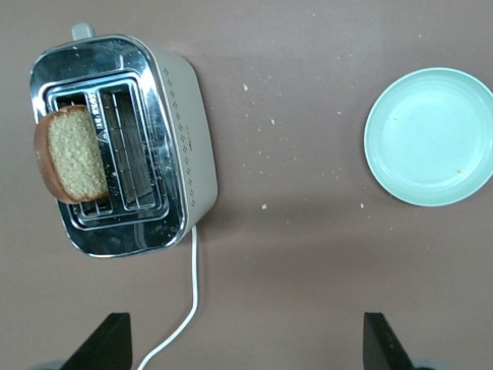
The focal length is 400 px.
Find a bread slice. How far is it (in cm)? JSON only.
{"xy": [65, 144], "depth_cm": 41.6}
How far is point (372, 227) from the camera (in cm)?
61.2
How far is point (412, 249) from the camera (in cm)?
61.3
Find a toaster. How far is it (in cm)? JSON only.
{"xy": [142, 99], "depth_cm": 42.7}
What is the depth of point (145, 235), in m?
0.45
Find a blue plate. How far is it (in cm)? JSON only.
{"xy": [434, 139], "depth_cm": 57.7}
